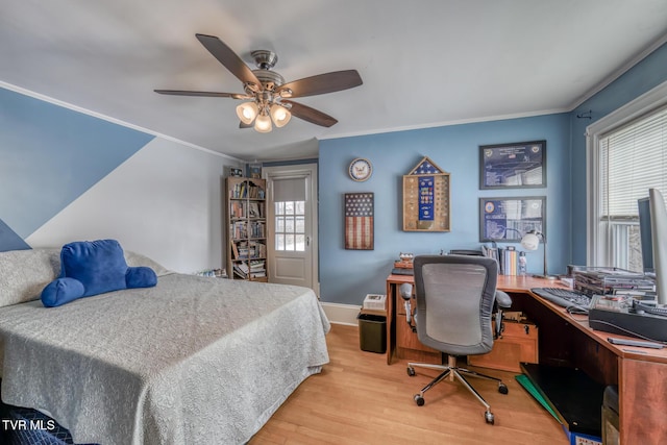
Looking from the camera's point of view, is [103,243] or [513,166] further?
[513,166]

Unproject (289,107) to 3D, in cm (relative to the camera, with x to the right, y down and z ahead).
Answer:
(-32, -82, 183)

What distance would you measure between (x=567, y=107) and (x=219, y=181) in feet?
14.3

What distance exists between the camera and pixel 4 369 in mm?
1354

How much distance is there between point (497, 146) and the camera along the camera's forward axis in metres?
2.67

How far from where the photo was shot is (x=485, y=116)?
8.74 ft

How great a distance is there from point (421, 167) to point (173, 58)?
242 centimetres

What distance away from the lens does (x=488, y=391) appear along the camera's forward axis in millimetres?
1948

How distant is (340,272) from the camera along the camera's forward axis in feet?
10.7

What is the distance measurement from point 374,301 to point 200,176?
9.67ft

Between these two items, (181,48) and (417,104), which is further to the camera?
(417,104)

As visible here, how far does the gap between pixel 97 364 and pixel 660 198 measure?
2511 millimetres

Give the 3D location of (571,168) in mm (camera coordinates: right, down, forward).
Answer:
(2305, -524, 2479)

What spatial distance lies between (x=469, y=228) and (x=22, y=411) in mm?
3589

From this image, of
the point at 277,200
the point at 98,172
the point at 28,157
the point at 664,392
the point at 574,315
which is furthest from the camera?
the point at 277,200

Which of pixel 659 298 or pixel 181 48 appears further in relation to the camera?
pixel 181 48

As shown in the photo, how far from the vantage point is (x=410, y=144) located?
296 centimetres

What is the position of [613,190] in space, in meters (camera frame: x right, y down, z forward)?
(2.19, -0.25, 2.01)

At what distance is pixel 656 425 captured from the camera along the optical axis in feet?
3.54

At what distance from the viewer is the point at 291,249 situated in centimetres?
440

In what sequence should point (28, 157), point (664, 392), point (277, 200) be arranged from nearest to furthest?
point (664, 392), point (28, 157), point (277, 200)

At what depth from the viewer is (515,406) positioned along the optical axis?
1.78 meters

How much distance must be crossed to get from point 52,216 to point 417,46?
3206 millimetres
